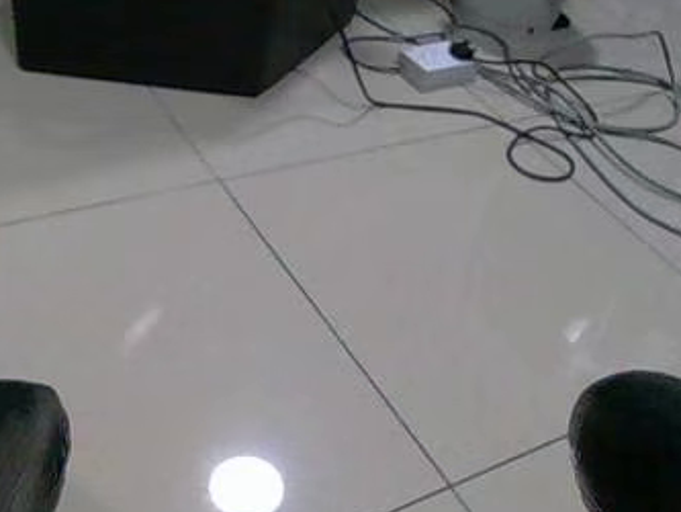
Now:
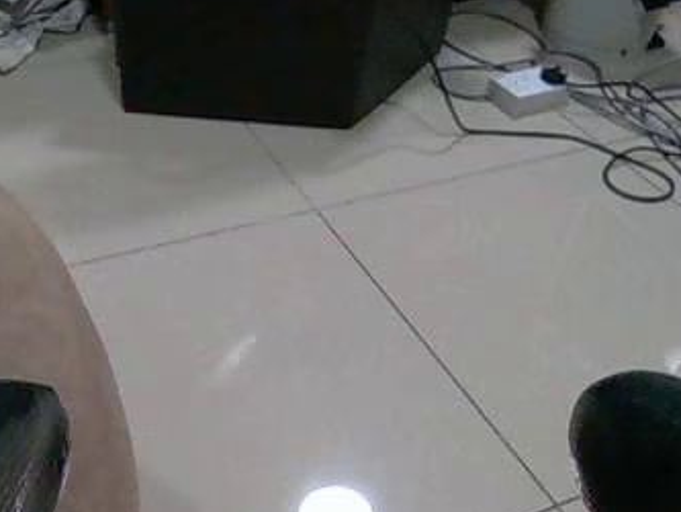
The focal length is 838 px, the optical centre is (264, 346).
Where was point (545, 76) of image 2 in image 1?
[453, 51]
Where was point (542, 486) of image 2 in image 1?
[438, 467]
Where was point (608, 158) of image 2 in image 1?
[512, 136]
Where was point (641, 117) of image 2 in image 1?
[545, 96]
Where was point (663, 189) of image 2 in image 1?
[564, 169]
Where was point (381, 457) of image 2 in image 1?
[277, 438]
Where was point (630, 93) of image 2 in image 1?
[536, 71]
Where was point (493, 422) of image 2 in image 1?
[391, 402]
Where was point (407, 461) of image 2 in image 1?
[304, 442]
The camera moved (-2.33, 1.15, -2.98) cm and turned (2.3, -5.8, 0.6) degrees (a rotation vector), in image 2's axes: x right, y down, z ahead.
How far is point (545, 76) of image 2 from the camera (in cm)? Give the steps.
Match in image 1: (453, 51)
Lens distortion: small
Without the rotation = (453, 51) rotated by (-2.3, 5.8, -0.6) degrees = (538, 78)
Parallax in x = 538 - 545 = -7 px, too small to triangulate
Depth ≈ 148.1 cm
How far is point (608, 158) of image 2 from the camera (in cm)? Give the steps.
Match in image 1: (512, 136)
Lens distortion: small
Without the rotation = (512, 136) rotated by (-2.3, 5.8, -0.6) degrees = (602, 161)
Parallax in x = 602 - 608 = -6 px, too small to triangulate
Depth ≈ 137.4 cm
